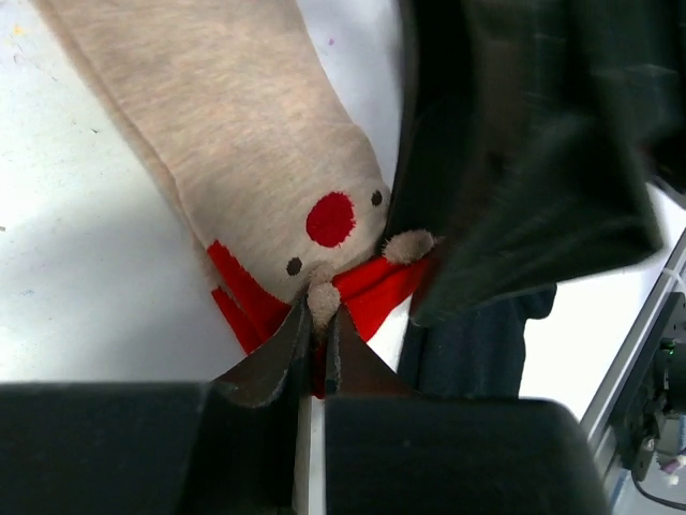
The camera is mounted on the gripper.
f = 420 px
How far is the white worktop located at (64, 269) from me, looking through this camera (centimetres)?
11
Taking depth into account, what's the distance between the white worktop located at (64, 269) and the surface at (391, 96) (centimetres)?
15
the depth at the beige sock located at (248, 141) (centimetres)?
14
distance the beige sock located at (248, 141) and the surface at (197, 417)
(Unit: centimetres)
11
